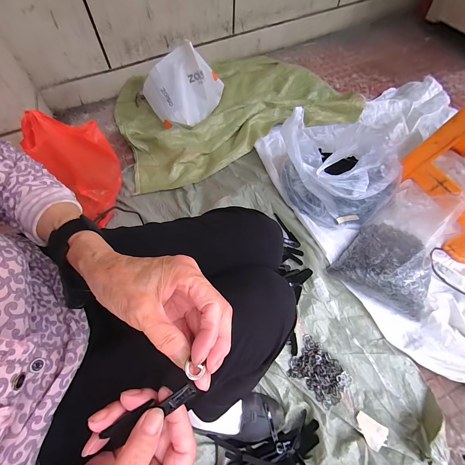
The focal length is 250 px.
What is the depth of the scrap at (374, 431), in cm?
56.0
